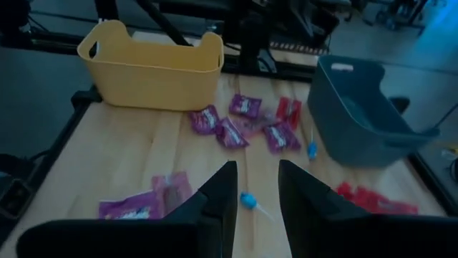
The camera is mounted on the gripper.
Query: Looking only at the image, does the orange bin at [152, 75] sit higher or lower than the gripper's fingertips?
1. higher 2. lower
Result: 1.
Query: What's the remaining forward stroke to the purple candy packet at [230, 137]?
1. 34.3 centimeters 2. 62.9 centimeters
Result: 1.
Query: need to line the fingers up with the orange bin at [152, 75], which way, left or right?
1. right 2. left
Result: 2.
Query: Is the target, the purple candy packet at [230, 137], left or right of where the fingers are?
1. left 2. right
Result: 1.
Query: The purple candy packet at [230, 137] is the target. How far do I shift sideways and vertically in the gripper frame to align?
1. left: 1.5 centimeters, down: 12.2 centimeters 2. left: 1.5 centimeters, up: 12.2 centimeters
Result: 1.
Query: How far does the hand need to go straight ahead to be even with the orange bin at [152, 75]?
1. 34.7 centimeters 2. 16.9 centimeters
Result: 1.
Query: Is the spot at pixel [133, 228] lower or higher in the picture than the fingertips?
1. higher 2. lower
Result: 2.
